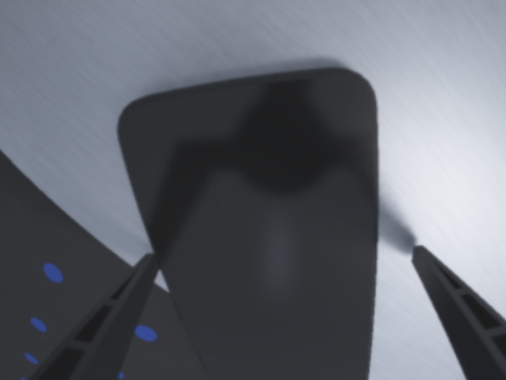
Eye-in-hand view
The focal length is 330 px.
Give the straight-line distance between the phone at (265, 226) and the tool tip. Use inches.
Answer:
The gap between the jaw tips and the phone at (265, 226) is about 0.7 inches.
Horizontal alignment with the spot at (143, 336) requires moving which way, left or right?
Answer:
To bring the tool in line with the spot at (143, 336), nudge it left.
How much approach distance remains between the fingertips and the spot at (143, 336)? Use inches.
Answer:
Ignoring sideways offset, the spot at (143, 336) is ahead of the fingertips along the approach axis by 0.2 inches.
